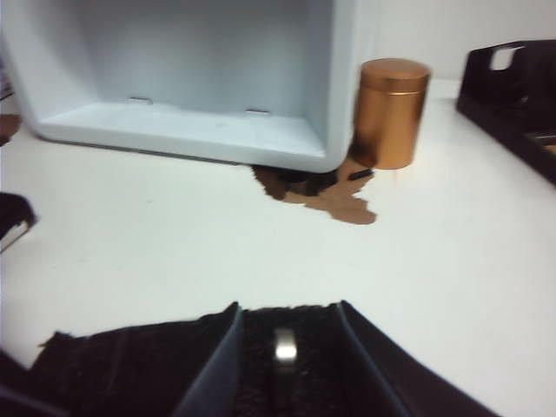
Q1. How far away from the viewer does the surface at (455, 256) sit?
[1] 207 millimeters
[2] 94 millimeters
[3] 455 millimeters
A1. 1

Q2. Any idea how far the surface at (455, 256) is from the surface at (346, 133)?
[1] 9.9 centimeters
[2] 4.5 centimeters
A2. 1

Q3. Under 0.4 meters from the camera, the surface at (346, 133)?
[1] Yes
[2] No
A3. 1

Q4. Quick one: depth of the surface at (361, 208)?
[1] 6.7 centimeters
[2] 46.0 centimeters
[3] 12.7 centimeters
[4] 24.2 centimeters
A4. 4

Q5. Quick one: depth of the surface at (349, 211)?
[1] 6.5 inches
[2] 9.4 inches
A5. 2

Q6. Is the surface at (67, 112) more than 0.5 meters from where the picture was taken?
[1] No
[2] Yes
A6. 1

